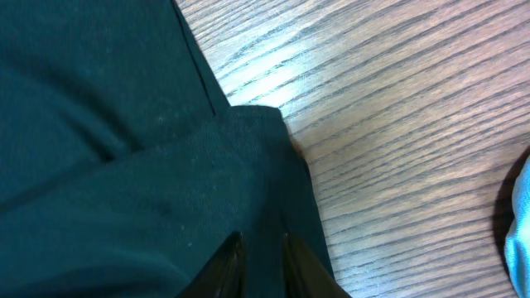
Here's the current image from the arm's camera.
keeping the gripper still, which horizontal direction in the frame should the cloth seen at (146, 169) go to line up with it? Right
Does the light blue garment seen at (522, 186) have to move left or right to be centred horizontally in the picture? Left
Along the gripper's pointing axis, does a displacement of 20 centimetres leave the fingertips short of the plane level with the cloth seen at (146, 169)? No
